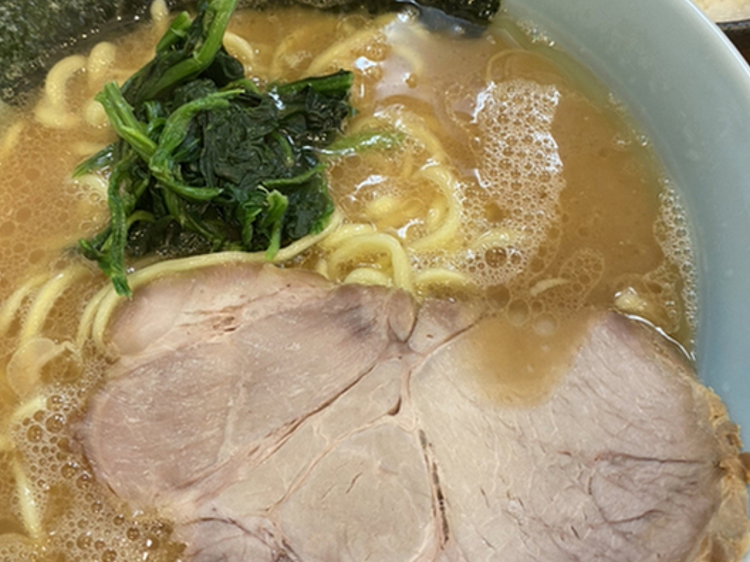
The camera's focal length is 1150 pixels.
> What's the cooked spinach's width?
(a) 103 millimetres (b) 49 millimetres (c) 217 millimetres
(b) 49 millimetres
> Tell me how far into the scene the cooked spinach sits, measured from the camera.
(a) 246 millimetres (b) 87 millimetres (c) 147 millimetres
(a) 246 millimetres
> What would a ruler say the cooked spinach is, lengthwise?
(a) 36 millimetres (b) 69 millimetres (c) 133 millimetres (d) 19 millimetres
(b) 69 millimetres
